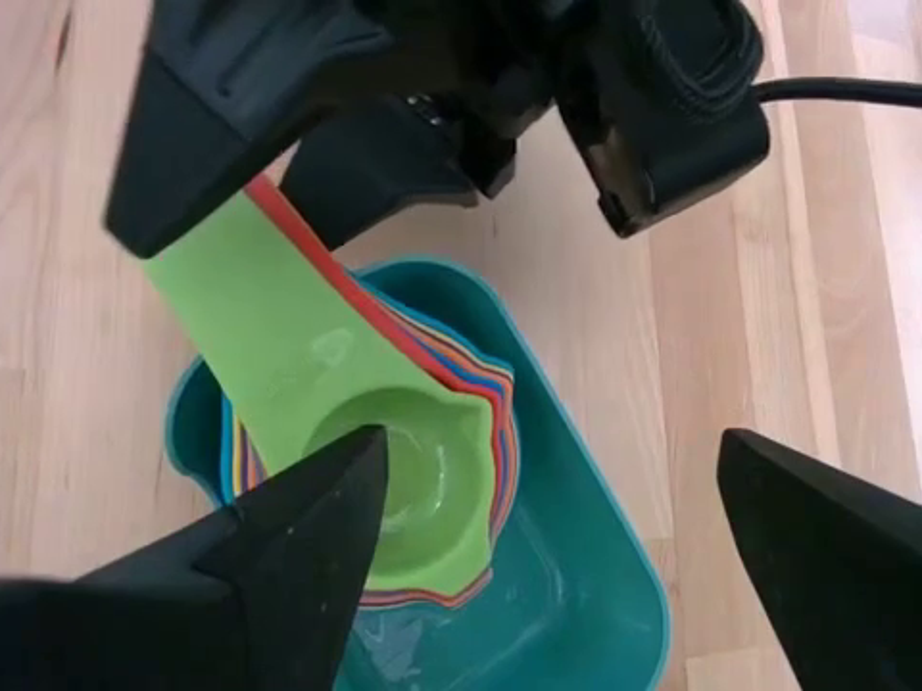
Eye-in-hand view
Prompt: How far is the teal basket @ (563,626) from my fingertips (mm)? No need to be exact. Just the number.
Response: 141

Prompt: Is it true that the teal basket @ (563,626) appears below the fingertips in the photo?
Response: yes

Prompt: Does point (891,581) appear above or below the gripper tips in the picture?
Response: below

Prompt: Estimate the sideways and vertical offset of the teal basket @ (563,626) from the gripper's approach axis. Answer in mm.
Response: right: 13 and down: 117

